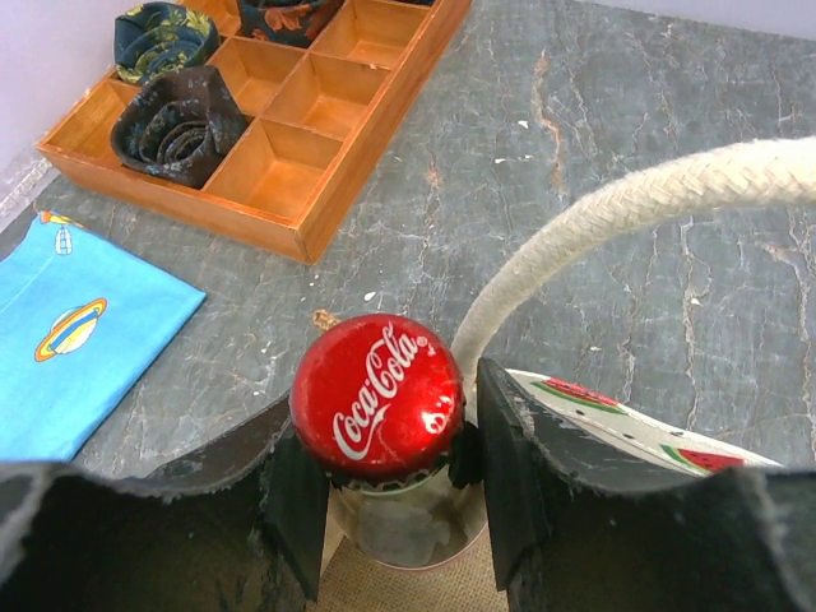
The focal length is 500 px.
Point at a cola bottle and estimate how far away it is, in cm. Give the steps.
Pixel: (378, 394)
Edge pixels: (326, 470), (463, 413)
Span in pixels = √((463 − 326)² + (470 − 413)²) = 148 px
Physical span ≈ 3.0 cm
Depth = focal length × physical span / span in pixels = 500 × 3.0 / 148 = 10.1 cm
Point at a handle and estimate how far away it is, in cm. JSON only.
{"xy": [760, 172], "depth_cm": 6.8}
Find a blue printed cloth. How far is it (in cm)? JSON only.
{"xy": [89, 313], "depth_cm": 37.1}
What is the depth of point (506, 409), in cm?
10.3
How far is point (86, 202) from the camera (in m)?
0.44
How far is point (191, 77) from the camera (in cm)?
38.9
